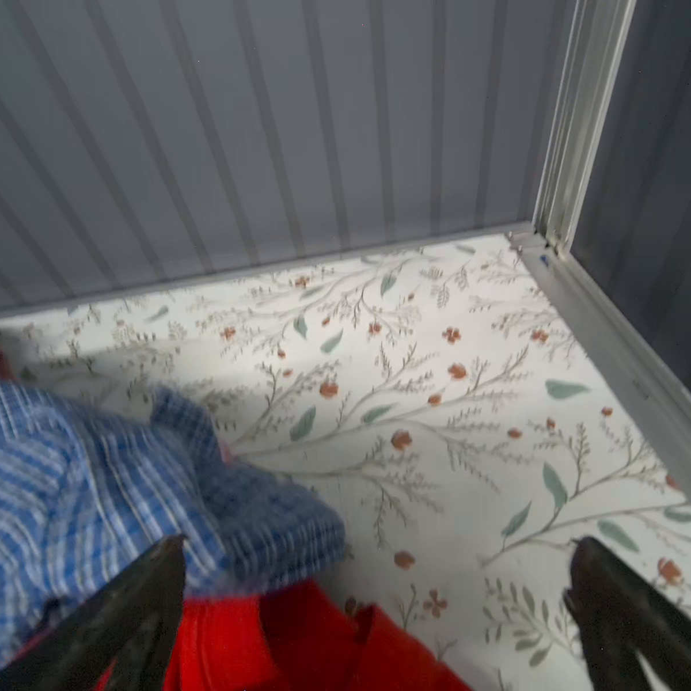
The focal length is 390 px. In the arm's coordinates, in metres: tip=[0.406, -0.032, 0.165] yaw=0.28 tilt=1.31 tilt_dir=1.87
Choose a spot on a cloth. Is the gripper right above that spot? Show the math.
Cloth: at (13, 493)
Going straight down, the gripper lands at: (395, 654)
Error right in the image ≈ -0.128 m
Error up in the image ≈ 0.032 m
Image right, in the arm's axes = (cos(yaw), sin(yaw)) = (cos(0.28), sin(0.28)) = (0.961, 0.276)
Image up, in the arm's axes = (-sin(yaw), cos(yaw)) = (-0.276, 0.961)
Move = error right × image right + error up × image up = -0.128 × (0.961, 0.276) + 0.032 × (-0.276, 0.961) = (-0.132, -0.005) m
New position = tip + move = (0.406, -0.032) + (-0.132, -0.005) = (0.274, -0.037) m
Length of the move = √((-0.132)² + (-0.005)²) = 0.132 m
Lined up (within 0.02 m)? 0.132 ≥ 0.02, so no
